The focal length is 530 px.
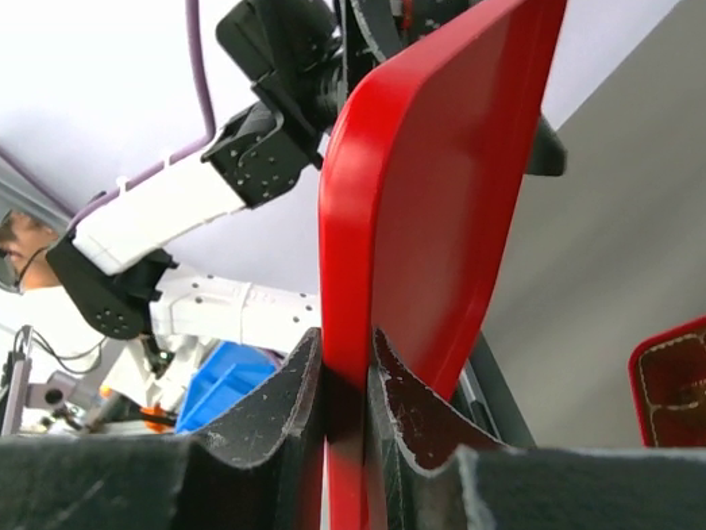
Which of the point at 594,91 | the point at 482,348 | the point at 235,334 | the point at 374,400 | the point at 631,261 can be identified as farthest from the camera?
the point at 594,91

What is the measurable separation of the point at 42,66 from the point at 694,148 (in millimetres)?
775

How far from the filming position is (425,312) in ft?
0.678

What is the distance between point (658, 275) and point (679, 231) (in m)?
0.045

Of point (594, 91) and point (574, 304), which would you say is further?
point (594, 91)

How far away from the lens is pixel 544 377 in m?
0.494

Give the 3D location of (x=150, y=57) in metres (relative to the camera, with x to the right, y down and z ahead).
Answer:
(-0.267, -0.273, 0.695)

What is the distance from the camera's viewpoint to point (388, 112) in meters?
0.091

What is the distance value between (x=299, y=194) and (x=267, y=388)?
749mm

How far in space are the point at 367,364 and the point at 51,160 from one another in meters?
0.793

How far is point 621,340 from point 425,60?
16.42 inches

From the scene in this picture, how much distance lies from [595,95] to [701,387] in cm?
45.9

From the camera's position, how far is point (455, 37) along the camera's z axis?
12.0 cm

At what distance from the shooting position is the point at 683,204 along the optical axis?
18.53 inches

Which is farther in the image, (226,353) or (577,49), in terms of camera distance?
(226,353)

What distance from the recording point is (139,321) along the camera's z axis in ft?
1.724

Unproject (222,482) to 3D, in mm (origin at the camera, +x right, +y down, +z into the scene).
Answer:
(-9, 15, 37)

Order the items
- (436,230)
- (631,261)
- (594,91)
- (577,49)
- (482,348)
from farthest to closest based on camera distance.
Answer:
(577,49) > (594,91) > (482,348) > (631,261) > (436,230)

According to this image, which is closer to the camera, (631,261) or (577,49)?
(631,261)

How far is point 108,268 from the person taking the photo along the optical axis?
0.495m

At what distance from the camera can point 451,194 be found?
0.185 metres

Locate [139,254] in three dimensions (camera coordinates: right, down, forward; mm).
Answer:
(-196, -9, 488)

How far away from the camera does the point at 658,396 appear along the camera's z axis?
0.351 meters
